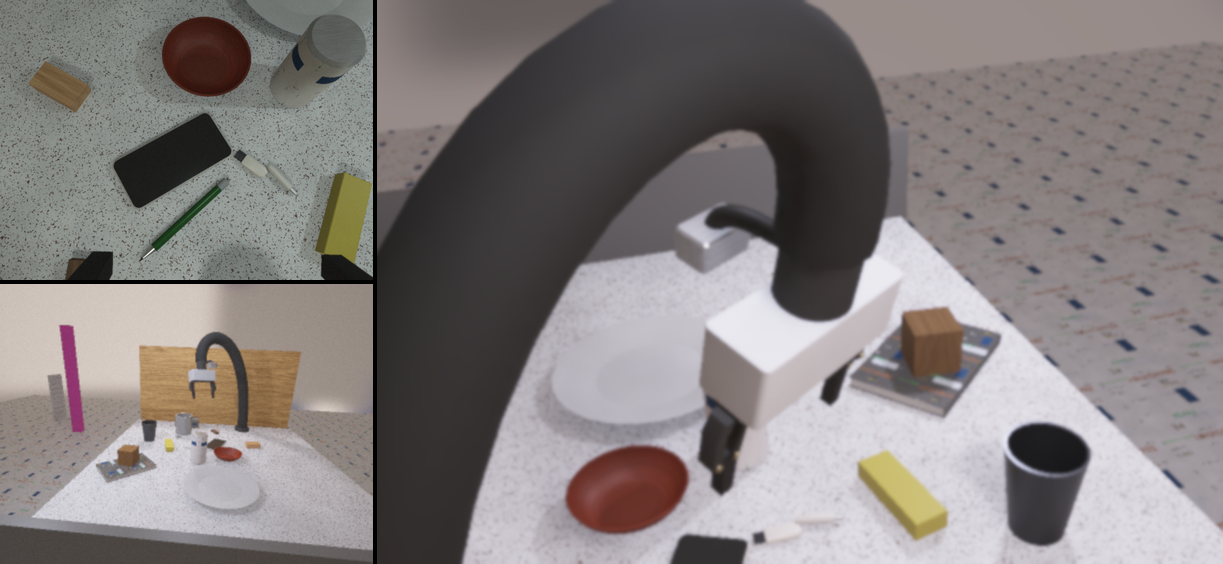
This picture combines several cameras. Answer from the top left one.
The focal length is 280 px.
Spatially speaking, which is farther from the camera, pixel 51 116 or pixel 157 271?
pixel 51 116

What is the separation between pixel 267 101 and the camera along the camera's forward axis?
0.40 metres

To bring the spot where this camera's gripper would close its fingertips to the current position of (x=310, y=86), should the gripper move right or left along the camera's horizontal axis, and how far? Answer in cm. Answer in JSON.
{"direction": "right", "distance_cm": 13.5}

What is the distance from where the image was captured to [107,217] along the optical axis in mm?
350

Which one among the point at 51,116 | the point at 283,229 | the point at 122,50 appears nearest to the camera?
the point at 283,229

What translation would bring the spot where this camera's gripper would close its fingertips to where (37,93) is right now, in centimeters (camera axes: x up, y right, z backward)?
(12.7, -22.5, -25.0)

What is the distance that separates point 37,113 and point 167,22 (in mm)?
233

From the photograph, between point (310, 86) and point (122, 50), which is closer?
point (310, 86)

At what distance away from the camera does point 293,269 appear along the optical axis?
34.5 cm

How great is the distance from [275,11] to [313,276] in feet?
1.24

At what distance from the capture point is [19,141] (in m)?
0.37

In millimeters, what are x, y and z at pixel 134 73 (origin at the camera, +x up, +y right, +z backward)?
(97, -75, -403)

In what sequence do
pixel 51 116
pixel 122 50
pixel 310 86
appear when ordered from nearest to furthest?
pixel 310 86
pixel 51 116
pixel 122 50

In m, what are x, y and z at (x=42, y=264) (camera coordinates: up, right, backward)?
(-0.150, -0.173, -0.332)

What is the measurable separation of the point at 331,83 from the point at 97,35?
329 mm

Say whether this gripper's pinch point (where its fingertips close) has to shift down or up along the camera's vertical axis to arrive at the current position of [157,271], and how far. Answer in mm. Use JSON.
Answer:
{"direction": "down", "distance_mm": 99}

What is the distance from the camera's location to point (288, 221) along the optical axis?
0.36 m

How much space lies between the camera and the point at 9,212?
1.133 ft

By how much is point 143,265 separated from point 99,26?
34.6 cm

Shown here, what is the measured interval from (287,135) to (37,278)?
1.209ft

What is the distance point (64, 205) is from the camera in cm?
35.1

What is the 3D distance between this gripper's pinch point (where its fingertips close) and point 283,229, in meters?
0.25

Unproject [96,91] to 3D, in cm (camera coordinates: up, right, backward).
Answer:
(6.8, -12.7, -39.3)

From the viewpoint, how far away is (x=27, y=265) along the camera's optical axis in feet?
1.09

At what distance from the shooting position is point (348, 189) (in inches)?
13.84

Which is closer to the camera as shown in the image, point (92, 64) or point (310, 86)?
point (310, 86)

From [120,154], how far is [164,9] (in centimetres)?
24.1
